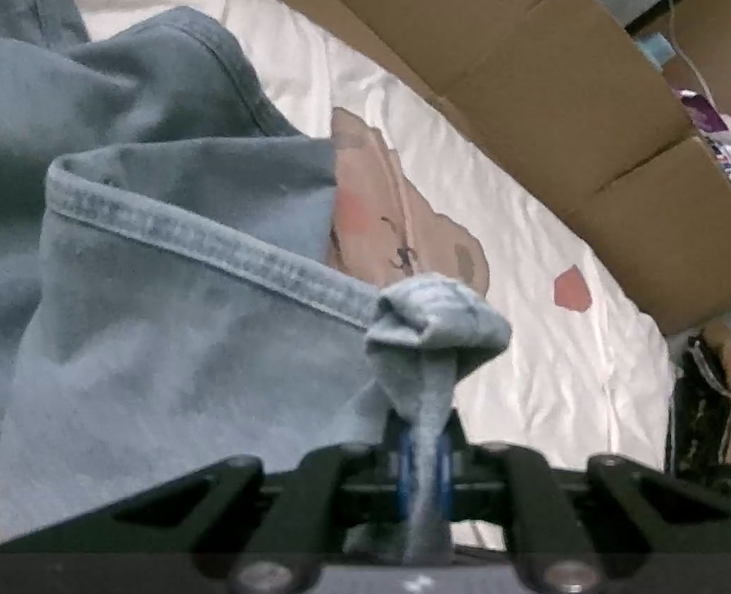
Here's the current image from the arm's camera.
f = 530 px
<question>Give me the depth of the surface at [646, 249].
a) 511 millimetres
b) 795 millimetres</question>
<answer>a) 511 millimetres</answer>
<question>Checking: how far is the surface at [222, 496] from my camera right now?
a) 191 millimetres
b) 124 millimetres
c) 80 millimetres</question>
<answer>c) 80 millimetres</answer>
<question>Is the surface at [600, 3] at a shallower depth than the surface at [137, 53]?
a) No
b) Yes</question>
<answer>a) No</answer>
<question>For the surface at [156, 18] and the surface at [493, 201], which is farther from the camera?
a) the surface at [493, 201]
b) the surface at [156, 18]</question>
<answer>a) the surface at [493, 201]</answer>
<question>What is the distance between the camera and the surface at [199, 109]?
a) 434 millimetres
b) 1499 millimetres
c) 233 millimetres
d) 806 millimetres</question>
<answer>c) 233 millimetres</answer>
